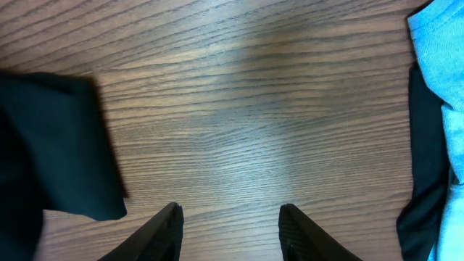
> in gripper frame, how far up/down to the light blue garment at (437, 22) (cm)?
up by 7.1
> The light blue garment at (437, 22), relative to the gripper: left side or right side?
right
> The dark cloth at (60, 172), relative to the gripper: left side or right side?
left
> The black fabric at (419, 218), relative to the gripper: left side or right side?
right
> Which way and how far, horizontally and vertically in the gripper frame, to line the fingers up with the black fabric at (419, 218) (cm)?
right by 18.1, down by 9.9
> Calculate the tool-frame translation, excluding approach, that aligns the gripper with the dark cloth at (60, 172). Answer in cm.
left by 17.2, down by 6.7
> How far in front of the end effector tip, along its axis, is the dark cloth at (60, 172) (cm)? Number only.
12.3
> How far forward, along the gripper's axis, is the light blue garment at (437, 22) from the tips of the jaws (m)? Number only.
0.092
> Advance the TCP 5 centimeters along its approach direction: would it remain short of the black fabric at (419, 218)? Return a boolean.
true
